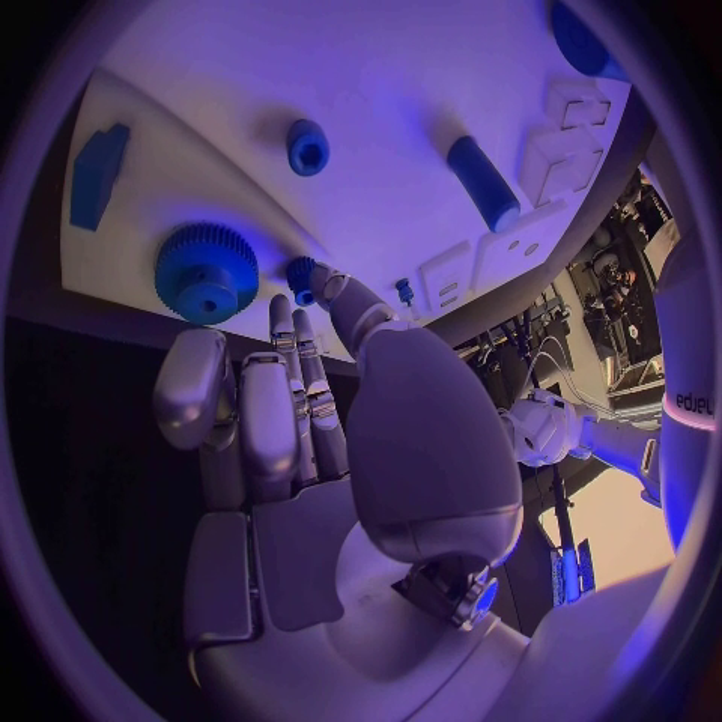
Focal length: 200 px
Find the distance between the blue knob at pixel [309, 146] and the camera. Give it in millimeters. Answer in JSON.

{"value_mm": 48}

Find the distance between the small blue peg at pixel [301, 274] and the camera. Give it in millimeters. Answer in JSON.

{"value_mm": 117}

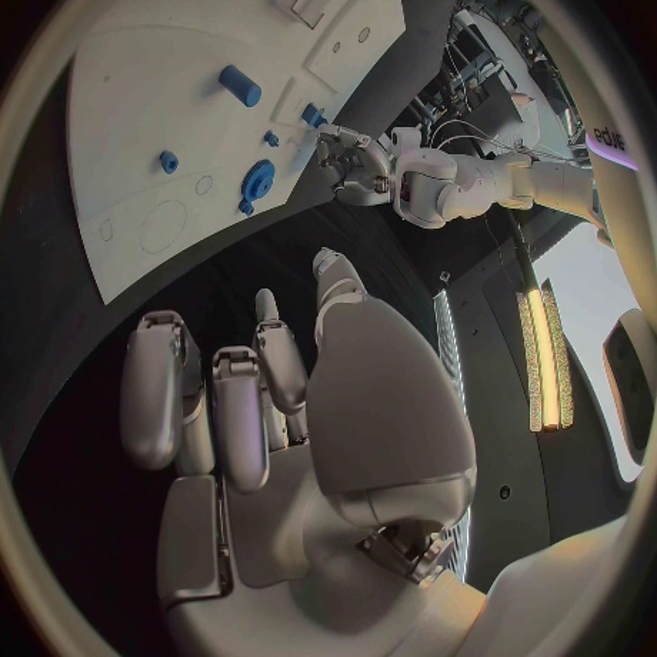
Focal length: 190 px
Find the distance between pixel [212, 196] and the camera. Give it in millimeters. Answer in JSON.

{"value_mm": 198}

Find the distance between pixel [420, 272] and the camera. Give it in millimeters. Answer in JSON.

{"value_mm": 2488}

